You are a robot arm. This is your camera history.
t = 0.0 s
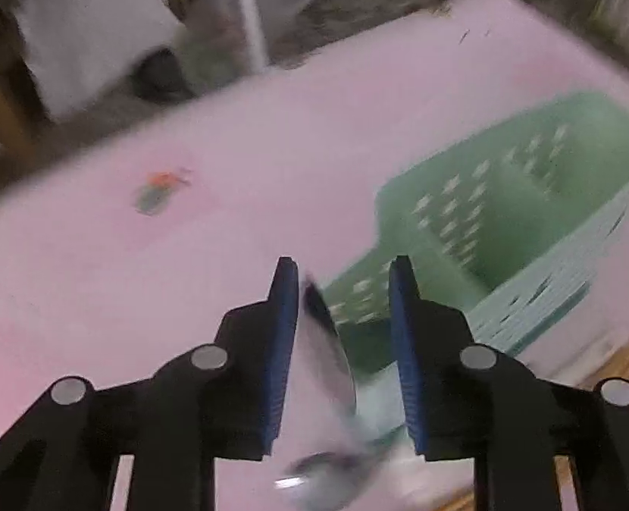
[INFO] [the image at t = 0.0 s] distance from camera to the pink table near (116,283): 0.359 meters
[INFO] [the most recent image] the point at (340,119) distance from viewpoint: 0.430 meters
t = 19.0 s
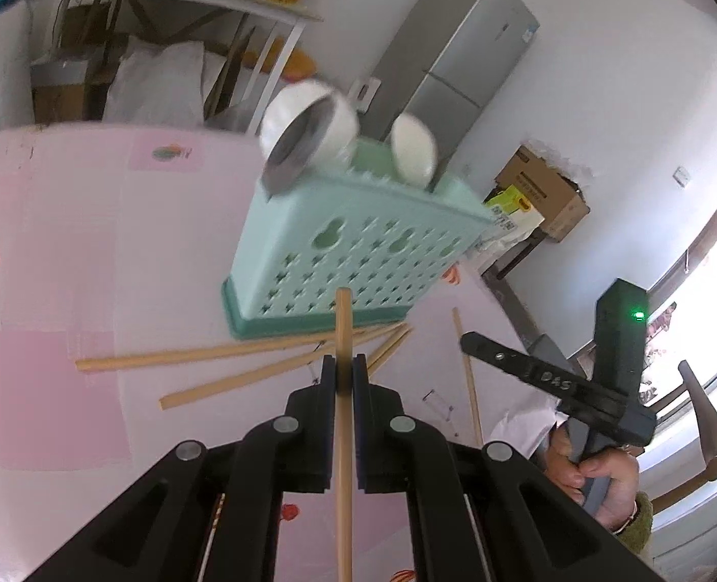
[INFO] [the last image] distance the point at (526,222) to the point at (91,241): 1.621 meters
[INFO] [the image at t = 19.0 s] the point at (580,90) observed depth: 1.310 meters
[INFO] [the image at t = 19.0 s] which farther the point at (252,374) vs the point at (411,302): the point at (411,302)
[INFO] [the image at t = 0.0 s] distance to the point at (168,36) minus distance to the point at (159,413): 1.307 meters
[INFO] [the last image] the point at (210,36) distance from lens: 1.175 meters
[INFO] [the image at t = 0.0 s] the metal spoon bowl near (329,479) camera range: 0.265 meters
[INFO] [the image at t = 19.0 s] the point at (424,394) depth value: 0.279 meters
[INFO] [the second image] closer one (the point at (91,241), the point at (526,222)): the point at (91,241)
